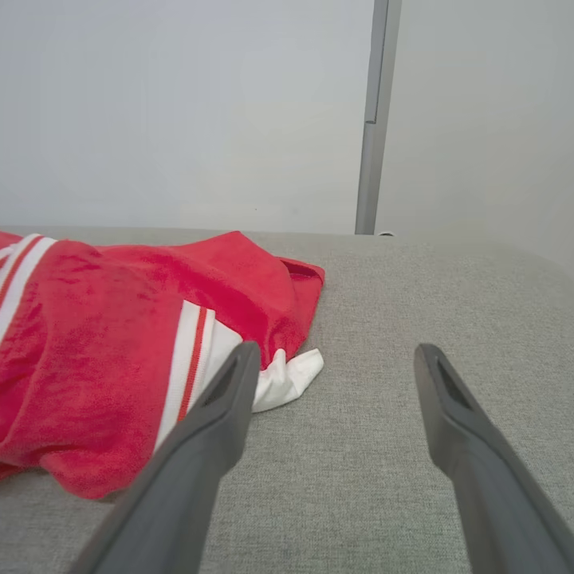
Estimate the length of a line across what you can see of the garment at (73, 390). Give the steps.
True span ~ 10.7 cm
Edges: (73, 241), (73, 493)
Span in the image = 493 - 241 = 252 px
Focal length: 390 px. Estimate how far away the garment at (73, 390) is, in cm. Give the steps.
Depth = focal length * true span / span in the image = 390 * 10.7 / 252 = 16.6 cm
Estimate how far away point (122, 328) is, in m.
0.169
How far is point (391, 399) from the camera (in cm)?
23.2
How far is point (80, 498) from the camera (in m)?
0.177
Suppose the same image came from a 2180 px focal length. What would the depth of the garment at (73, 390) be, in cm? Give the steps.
Depth = focal length * true span / span in the image = 2180 * 10.7 / 252 = 92.6 cm
